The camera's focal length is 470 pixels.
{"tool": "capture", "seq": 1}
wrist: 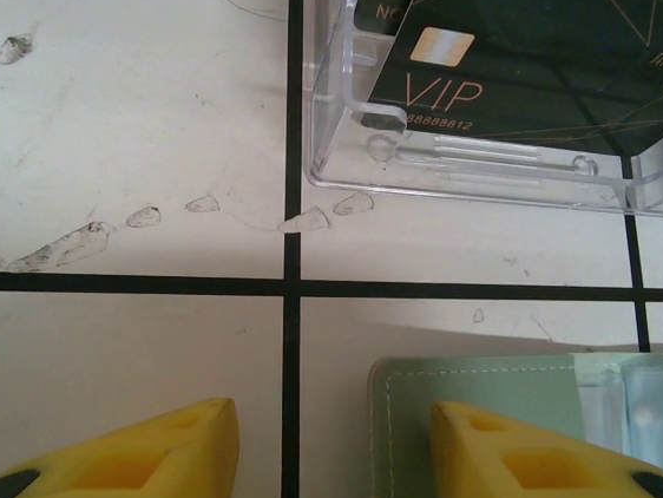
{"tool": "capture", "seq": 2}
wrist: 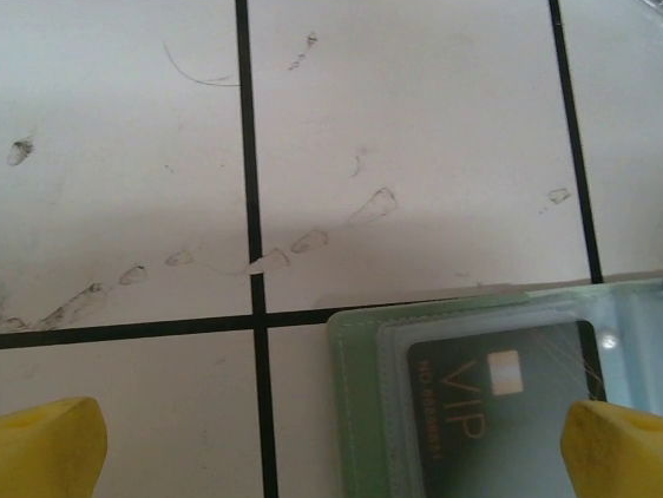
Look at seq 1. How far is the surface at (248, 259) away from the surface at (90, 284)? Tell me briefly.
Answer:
The distance is about 0.034 m.
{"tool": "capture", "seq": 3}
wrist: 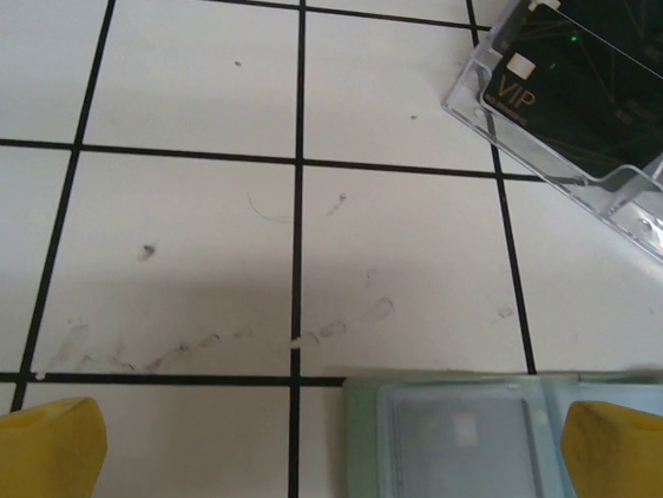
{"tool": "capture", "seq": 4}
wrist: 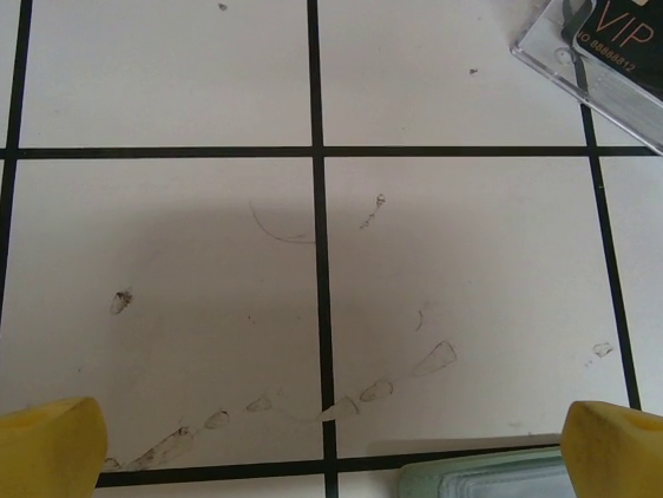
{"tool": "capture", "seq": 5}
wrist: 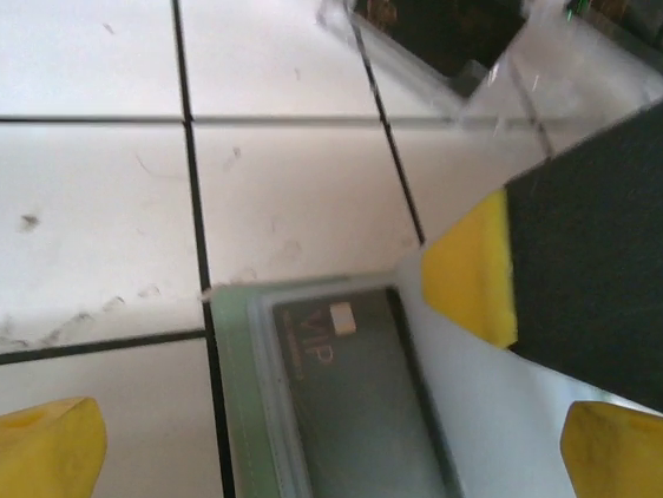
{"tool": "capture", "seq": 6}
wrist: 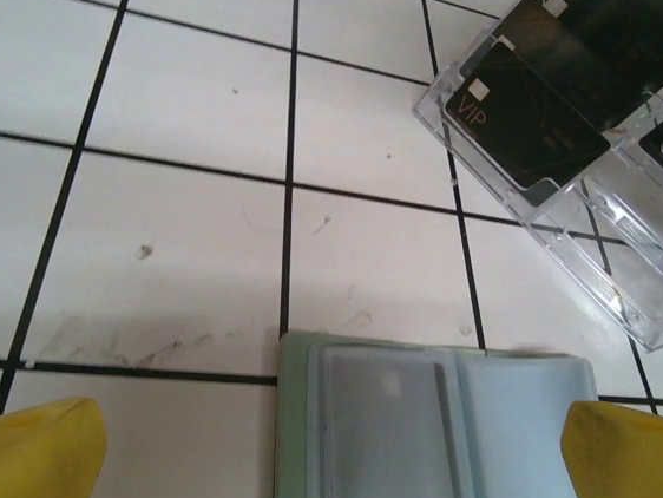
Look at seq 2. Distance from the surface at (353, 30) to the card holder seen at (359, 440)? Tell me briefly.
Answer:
0.118 m
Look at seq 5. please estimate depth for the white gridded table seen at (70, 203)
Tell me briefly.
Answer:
Its depth is about 0.182 m.
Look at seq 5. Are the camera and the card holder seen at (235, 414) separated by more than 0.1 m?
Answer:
Yes
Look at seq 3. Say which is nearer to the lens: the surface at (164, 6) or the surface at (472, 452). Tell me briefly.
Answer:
Closer: the surface at (472, 452)
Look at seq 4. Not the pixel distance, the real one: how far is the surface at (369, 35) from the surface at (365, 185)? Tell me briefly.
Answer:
About 0.058 m, straight-line.
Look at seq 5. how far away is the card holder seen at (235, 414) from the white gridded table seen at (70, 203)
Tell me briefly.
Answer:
~0.105 m
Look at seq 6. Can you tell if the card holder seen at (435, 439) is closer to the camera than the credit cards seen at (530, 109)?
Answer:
Yes
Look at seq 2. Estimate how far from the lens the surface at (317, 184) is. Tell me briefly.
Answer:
Maybe 0.134 m.
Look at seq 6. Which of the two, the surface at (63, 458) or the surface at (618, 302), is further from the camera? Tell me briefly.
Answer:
Looks like the surface at (618, 302).
